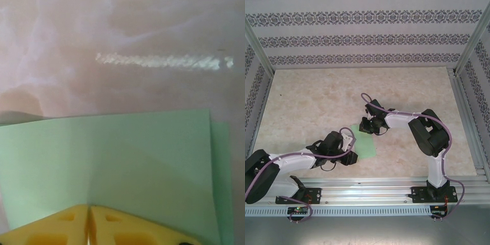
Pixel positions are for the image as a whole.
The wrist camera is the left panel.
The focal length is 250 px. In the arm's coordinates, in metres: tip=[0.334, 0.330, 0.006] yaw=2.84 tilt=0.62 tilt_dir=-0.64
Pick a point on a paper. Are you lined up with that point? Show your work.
Paper: at (141, 157)
Spot straight below the gripper: (92, 216)
Error right in the picture ≈ 0.019 m
Error up in the picture ≈ 0.029 m
Picture right, in the arm's axes = (cos(yaw), sin(yaw)) = (cos(2.84), sin(2.84)) = (-0.955, 0.297)
Picture up, in the arm's axes = (-sin(yaw), cos(yaw)) = (-0.297, -0.955)
Move = error right × picture right + error up × picture up = 0.019 × (-0.955, 0.297) + 0.029 × (-0.297, -0.955) = (-0.027, -0.022) m
New position = tip + move = (0.334, 0.330) + (-0.027, -0.022) = (0.307, 0.308) m
Distance to move = √((-0.027)² + (-0.022)²) = 0.035 m
Lined up (within 0.02 m)? 0.035 ≥ 0.02, so no
